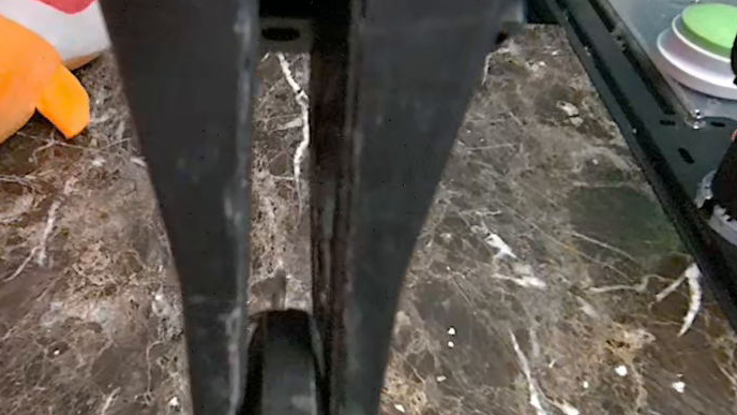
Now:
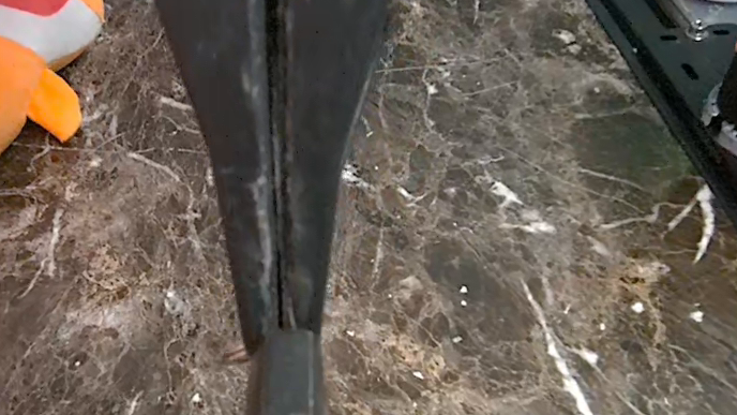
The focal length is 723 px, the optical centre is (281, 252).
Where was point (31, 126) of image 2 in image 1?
[38, 118]
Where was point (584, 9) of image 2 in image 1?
[588, 86]
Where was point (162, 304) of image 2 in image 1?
[149, 305]
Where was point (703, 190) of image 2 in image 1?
[691, 268]
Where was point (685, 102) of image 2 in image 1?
[679, 183]
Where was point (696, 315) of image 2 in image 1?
[678, 386]
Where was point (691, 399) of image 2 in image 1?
out of view
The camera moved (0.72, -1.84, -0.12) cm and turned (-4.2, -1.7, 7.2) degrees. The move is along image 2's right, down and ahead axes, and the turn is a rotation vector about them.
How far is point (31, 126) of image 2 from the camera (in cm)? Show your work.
In image 1: (38, 118)
Lens distortion: small, but non-square pixels can throw off triangulation
Depth by eye ~ 46.6 cm
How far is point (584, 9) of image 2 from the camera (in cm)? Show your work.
In image 1: (588, 86)
Lens distortion: small, but non-square pixels can throw off triangulation
Depth by eye ~ 51.9 cm
